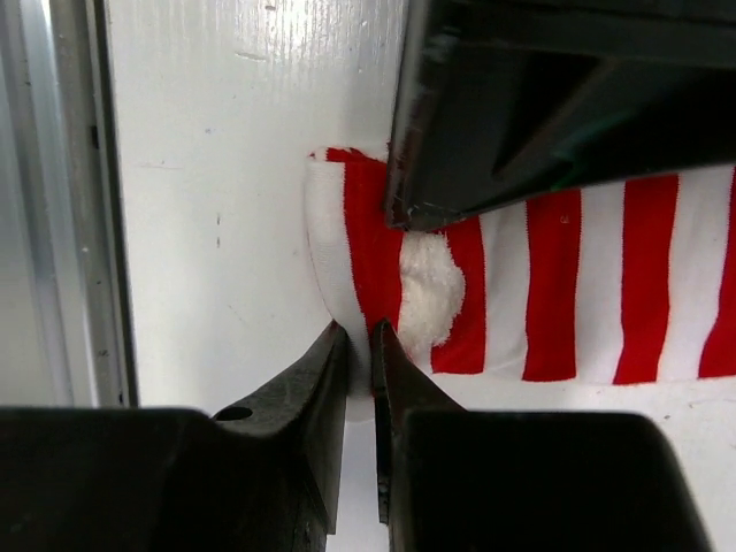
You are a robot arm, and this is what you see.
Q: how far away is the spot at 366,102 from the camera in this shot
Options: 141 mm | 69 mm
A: 141 mm
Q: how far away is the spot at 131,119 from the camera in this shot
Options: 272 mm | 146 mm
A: 146 mm
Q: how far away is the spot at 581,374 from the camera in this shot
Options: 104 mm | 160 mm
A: 160 mm
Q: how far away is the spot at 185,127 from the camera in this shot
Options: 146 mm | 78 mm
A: 146 mm
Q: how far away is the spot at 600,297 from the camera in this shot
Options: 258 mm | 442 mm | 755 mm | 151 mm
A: 151 mm
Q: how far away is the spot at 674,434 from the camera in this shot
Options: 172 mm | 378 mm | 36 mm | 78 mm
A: 172 mm
